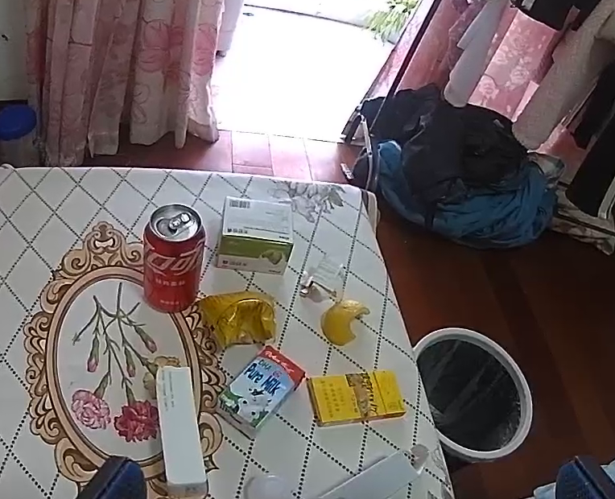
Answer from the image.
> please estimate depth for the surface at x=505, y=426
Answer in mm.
It's about 821 mm away.
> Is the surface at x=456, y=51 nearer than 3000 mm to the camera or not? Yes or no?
Yes
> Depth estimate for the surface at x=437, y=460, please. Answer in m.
Somewhere near 0.506 m.
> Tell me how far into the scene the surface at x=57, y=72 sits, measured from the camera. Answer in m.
1.067 m, roughly.
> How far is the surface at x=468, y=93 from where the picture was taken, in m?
Around 1.303 m.
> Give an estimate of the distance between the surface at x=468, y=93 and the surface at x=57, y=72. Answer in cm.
Roughly 108.9 cm.
